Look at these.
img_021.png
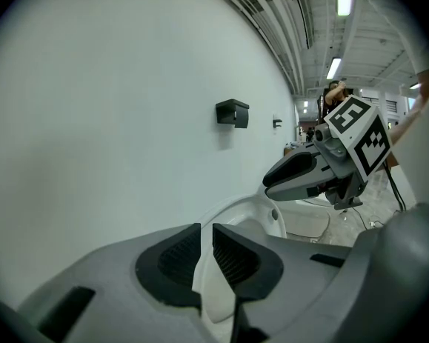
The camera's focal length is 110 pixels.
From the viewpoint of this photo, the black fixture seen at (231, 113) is 49.2 cm away.
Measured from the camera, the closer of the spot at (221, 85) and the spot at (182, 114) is the spot at (182, 114).
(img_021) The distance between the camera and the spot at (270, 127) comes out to 123.0 cm.
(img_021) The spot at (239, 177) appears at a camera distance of 77.1 cm.
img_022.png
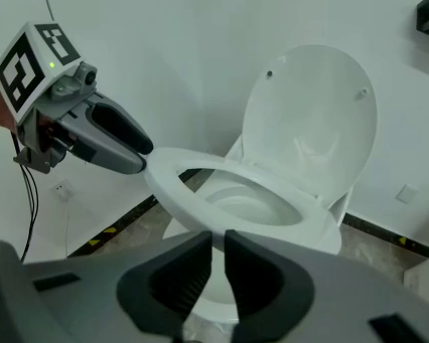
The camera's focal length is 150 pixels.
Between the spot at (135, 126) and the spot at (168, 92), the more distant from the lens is the spot at (168, 92).
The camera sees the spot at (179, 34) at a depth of 61.0 cm.
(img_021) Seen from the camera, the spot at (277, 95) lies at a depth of 151.8 cm.
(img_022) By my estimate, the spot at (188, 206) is 13.8 cm from the camera.
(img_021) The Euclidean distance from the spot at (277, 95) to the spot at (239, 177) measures 174.3 cm.
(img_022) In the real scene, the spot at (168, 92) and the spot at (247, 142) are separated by 52.9 cm, point to point.
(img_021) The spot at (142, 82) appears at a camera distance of 26.1 cm.
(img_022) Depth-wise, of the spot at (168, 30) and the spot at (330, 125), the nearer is the spot at (330, 125).
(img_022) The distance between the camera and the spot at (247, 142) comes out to 51.3 cm.
